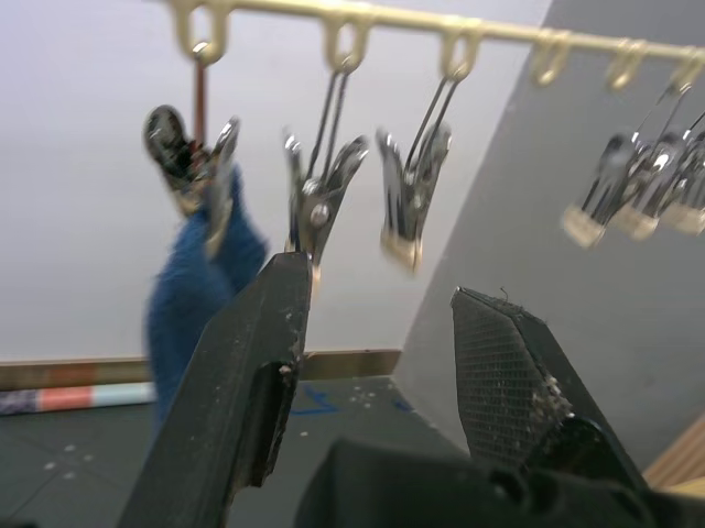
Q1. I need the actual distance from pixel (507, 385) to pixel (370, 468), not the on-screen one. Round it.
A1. 4 centimetres

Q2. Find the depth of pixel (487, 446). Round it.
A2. 8 centimetres

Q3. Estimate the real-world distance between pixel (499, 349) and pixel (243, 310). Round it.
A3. 5 centimetres

